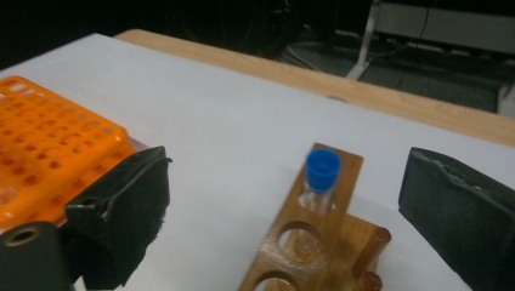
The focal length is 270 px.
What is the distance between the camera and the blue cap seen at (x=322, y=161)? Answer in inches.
Looks like 4.9 in.
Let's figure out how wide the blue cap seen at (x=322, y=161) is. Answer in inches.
Around 0.5 in across.
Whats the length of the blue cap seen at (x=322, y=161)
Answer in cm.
2.1 cm end to end.
